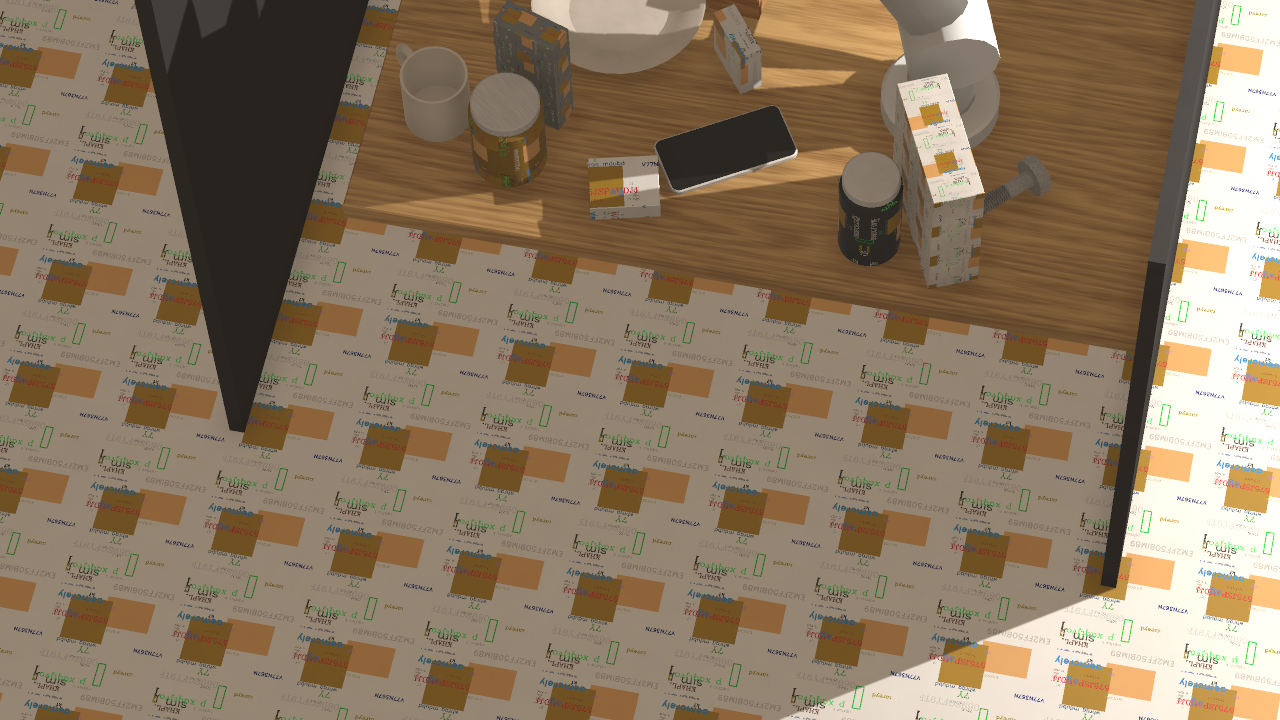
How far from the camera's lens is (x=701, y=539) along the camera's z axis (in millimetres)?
5767

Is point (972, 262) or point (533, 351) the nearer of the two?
point (972, 262)

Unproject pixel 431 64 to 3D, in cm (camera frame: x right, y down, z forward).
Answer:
(-24.7, -35.0, 533.1)

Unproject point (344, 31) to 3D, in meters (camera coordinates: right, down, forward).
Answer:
(-0.397, -0.442, 6.051)

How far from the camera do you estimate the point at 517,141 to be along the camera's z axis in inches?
205.26

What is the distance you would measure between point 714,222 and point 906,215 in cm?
22.5

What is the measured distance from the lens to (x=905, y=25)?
16.802 ft

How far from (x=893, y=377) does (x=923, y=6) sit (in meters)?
0.904

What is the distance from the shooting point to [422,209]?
529.4cm

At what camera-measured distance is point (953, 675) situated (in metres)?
5.665

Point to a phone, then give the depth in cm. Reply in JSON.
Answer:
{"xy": [725, 149], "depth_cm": 531.4}

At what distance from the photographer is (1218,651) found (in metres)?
5.672

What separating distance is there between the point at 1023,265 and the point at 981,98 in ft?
0.706

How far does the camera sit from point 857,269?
524.0cm

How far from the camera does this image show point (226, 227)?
18.184 ft

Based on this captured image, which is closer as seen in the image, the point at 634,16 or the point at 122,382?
the point at 634,16

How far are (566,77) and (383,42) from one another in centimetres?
91.3
